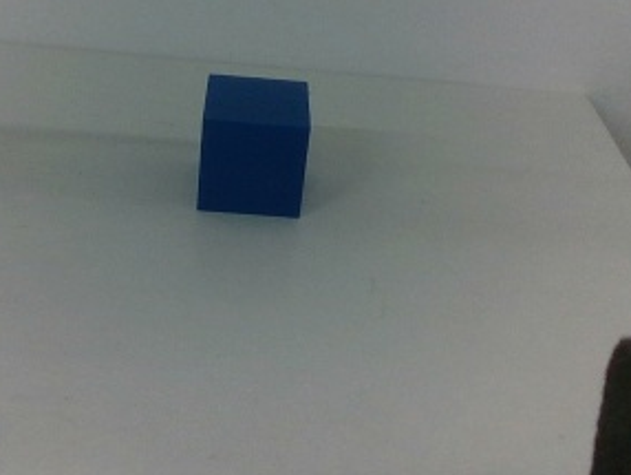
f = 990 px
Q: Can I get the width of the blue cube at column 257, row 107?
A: 5.0 centimetres
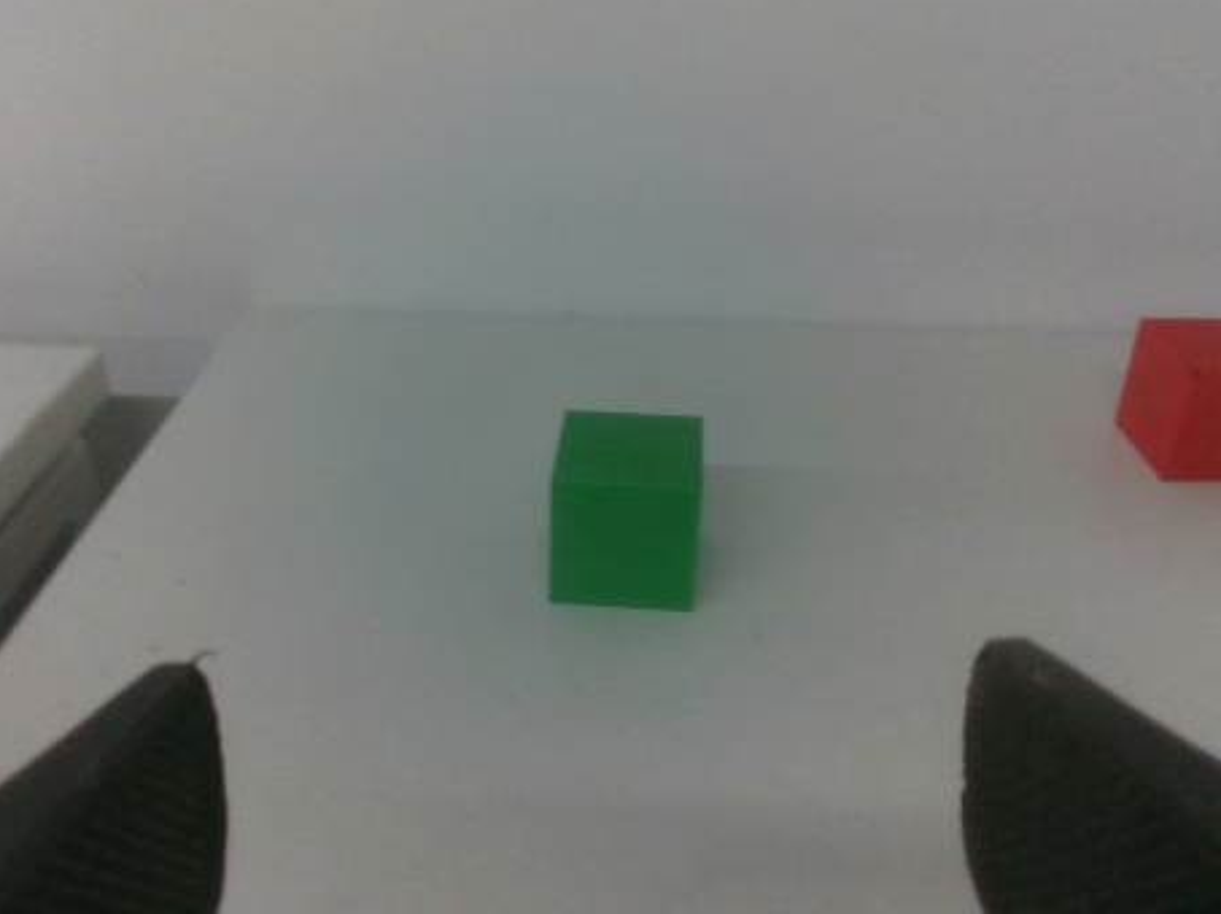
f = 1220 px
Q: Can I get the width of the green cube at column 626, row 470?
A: 4.8 centimetres
